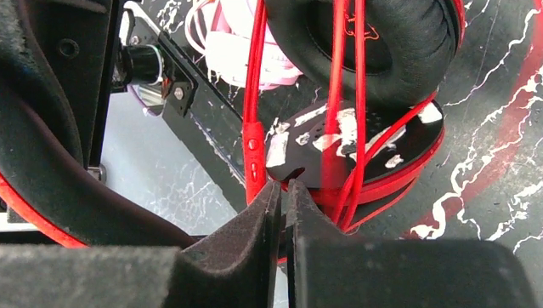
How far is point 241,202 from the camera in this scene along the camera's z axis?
21.60 inches

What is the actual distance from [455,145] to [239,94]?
29.2 cm

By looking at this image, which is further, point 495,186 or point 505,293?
point 495,186

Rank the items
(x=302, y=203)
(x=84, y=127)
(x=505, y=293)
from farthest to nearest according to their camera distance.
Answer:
(x=84, y=127), (x=302, y=203), (x=505, y=293)

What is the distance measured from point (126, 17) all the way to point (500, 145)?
0.625 m

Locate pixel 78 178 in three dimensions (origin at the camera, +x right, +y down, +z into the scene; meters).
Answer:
(-0.048, 0.006, 0.096)

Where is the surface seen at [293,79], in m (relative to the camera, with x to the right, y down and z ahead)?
(0.024, -0.079, 0.392)

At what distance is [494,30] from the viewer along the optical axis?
0.279 metres

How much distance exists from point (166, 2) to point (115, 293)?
2.055 feet

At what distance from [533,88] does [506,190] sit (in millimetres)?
87

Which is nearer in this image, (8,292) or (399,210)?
(8,292)

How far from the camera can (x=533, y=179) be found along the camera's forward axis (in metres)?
0.281

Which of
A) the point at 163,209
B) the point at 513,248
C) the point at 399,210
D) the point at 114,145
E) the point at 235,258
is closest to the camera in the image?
the point at 235,258

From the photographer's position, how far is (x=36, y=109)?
0.335ft

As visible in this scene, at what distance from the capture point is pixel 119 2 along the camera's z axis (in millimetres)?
142

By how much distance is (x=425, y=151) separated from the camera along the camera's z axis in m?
0.164

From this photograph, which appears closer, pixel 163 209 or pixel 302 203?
pixel 302 203

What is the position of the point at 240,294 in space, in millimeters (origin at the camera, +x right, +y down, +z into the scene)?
(-5, 24, 63)

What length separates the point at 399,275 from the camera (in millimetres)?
31

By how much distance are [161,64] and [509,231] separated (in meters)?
0.529

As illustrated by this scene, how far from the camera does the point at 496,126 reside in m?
0.293

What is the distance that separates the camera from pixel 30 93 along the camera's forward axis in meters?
0.096
